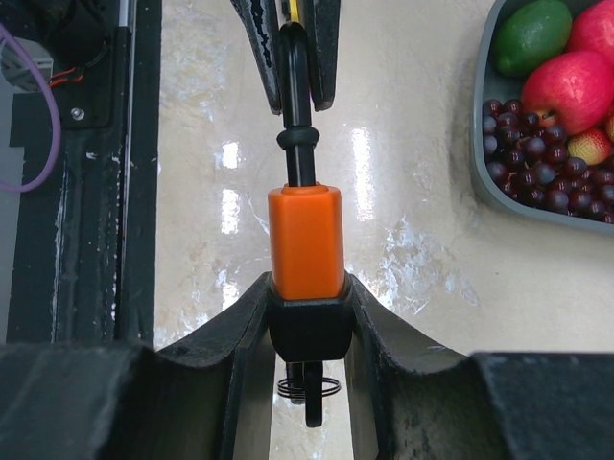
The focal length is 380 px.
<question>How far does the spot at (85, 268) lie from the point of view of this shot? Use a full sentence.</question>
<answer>The spot at (85, 268) has a depth from the camera of 40.0 centimeters.</answer>
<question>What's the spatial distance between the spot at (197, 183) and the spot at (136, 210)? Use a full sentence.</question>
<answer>As the crow flies, the spot at (197, 183) to the spot at (136, 210) is 7.3 centimeters.</answer>
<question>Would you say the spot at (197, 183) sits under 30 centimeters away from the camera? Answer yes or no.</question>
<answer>no</answer>
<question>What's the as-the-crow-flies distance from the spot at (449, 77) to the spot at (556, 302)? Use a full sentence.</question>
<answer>A string stretched from the spot at (449, 77) to the spot at (556, 302) would measure 27.1 centimeters.</answer>
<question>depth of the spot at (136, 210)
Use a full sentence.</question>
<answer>The distance between the lens and the spot at (136, 210) is 41.5 centimeters.</answer>
